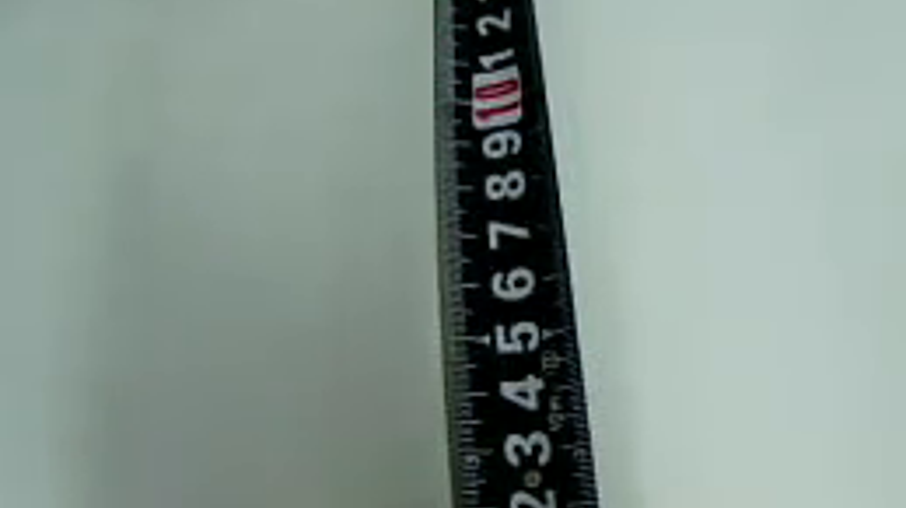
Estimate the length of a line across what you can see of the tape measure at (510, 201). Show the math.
Actual size ≈ 2.2 cm
Edge pixels: (442, 210), (556, 196)
Apparent size = √((556 − 442)² + (210 − 196)²) = 115 px
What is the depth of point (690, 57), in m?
0.164
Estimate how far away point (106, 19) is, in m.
0.170
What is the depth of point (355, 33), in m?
0.167
